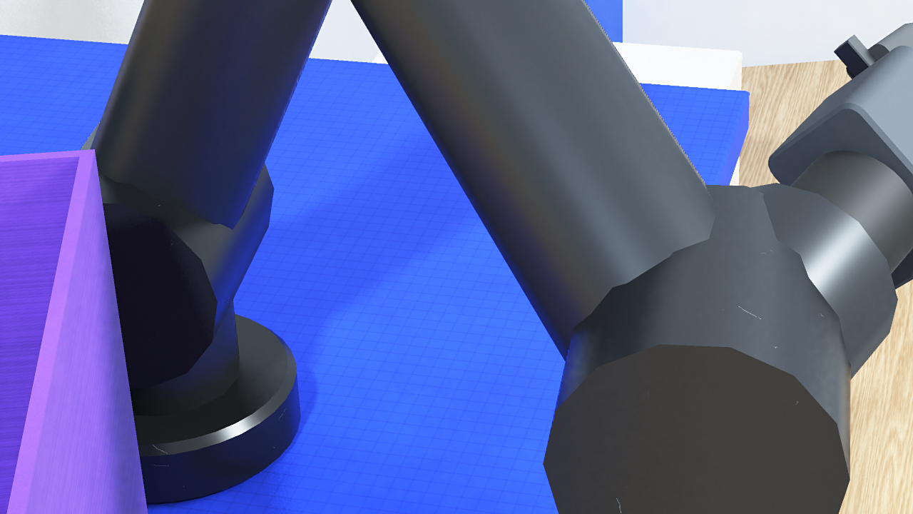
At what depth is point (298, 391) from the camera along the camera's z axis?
1062 mm

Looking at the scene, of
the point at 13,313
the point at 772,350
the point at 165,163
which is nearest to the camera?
the point at 772,350

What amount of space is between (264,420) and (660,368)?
375mm

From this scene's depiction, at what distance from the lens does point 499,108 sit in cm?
75.9

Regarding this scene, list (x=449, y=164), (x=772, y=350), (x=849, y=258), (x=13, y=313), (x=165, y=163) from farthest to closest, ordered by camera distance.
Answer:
(x=165, y=163) > (x=13, y=313) > (x=449, y=164) > (x=849, y=258) > (x=772, y=350)

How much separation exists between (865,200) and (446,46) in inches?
6.49

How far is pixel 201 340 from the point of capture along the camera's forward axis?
3.167 feet

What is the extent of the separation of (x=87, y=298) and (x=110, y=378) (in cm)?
6.0

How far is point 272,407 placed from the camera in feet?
3.344

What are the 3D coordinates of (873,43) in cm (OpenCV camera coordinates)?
(69.7, -35.7, 351.0)

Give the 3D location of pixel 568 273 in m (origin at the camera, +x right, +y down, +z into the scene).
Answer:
(0.039, 0.006, 0.733)

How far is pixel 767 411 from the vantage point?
2.223 feet

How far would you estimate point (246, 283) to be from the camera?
3.897ft

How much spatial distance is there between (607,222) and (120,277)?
12.02 inches

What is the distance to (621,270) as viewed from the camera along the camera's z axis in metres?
0.722

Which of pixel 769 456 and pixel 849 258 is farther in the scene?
pixel 849 258

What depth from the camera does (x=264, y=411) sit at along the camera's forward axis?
1.015 m

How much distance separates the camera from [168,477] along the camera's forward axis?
3.274 ft

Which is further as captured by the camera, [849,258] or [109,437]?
[109,437]

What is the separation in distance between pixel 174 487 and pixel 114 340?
15.0 cm

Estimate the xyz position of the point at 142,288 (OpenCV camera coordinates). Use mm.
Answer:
(-143, 14, 956)

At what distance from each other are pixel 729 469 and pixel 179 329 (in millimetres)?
350
